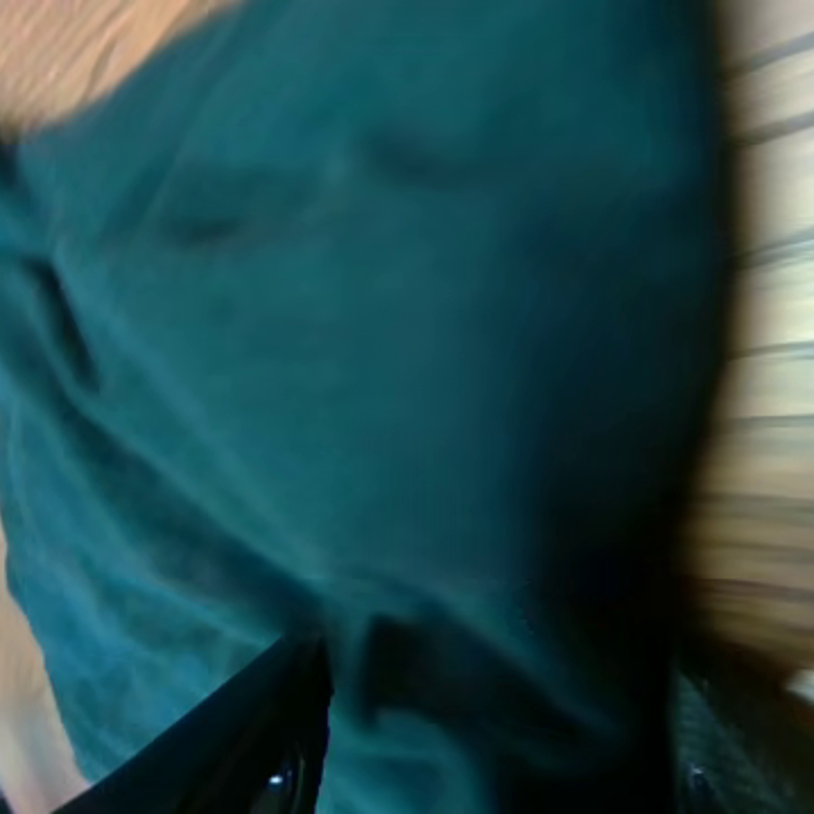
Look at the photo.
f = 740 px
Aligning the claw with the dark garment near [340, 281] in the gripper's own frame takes 2.3 cm to the left and 4.1 cm up.
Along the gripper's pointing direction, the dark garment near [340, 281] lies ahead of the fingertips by 3.8 cm.
